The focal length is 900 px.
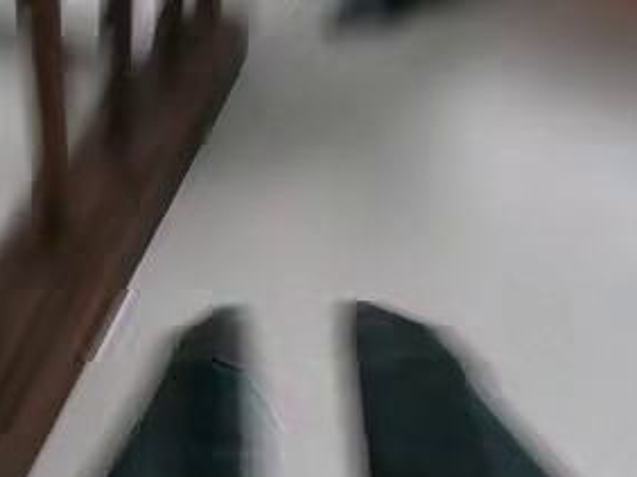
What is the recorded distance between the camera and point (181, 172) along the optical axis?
0.247 metres

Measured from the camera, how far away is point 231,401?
0.266ft

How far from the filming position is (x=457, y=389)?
7.9 centimetres

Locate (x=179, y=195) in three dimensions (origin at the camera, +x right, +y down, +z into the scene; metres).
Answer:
(-0.039, -0.012, 0.244)

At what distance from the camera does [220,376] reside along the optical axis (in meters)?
0.084

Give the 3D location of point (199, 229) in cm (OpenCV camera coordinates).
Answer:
(-3.2, -0.2, 23.5)

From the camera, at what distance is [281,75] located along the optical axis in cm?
29.6

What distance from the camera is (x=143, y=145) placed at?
23.6 centimetres

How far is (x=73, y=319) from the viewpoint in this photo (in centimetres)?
19.0

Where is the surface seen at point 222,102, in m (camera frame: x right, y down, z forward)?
(-0.030, -0.042, 0.275)

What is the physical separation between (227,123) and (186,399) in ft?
0.654

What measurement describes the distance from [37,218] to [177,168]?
0.158 ft

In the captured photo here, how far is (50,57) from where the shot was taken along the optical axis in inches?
5.98

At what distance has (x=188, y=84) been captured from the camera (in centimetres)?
25.9
